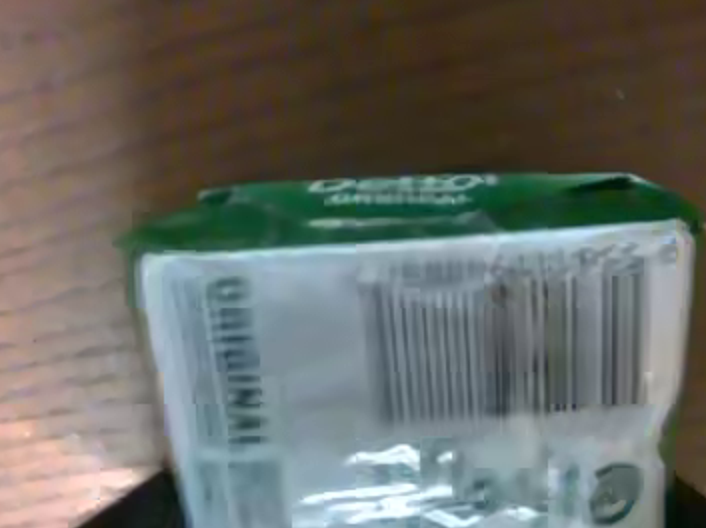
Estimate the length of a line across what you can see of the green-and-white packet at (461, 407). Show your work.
Real size ≈ 5.0 cm
Opposite edges: (162, 407), (674, 407)
Size in the image = 674 - 162 = 512 px
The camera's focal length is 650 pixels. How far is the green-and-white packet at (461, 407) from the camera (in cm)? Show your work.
Distance from the camera = focal length · real size / size in the image = 650 · 5.0 / 512 = 6.3 cm
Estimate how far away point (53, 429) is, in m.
0.096
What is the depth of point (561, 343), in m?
0.060
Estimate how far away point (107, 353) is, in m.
0.092
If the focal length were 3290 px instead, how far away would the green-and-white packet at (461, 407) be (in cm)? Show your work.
Distance from the camera = focal length · real size / size in the image = 3290 · 5.0 / 512 = 32.1 cm
